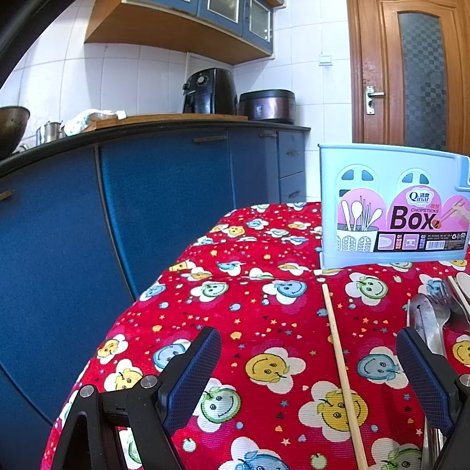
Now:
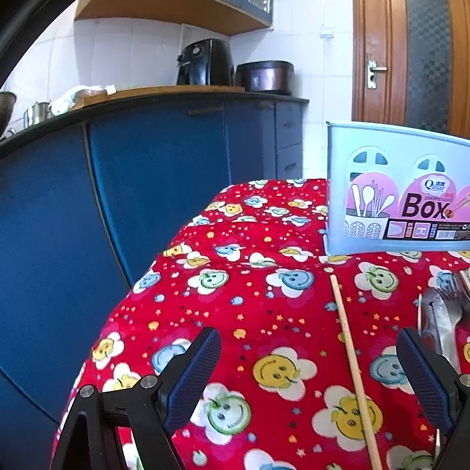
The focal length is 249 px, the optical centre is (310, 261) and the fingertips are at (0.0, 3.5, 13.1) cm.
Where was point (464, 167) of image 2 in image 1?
[448, 179]
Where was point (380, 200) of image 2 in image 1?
[369, 214]
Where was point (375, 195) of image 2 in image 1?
[363, 209]
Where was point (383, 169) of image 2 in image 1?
[369, 184]
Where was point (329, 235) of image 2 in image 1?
[324, 251]
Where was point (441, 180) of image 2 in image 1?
[426, 192]
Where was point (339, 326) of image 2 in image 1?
[329, 329]
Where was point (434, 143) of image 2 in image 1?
[417, 157]
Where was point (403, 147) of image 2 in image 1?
[387, 163]
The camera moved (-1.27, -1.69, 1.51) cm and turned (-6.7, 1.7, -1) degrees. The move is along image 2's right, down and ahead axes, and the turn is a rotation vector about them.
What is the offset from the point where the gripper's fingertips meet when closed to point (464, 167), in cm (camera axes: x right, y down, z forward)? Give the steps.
Same point in image 1: (448, 179)
Lens distortion: too large to triangulate
Depth by eye ≈ 19.9 cm
Right of the camera ≈ 15.2 cm
Down from the camera ≈ -9.3 cm
From the fingertips = (right, down, depth) - fingertips = (15.2, -9.3, 19.9) - (0.0, 3.5, 13.1) = (15.2, -12.8, 6.8) cm
Between the fingers? no
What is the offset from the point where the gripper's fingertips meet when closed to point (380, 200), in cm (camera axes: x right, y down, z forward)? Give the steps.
Same point in image 1: (369, 214)
Lens distortion: too large to triangulate
Depth by eye ≈ 22.2 cm
Right of the camera ≈ 6.6 cm
Down from the camera ≈ -5.8 cm
From the fingertips = (right, down, depth) - fingertips = (6.6, -5.8, 22.2) - (0.0, 3.5, 13.1) = (6.6, -9.3, 9.1) cm
Between the fingers? no
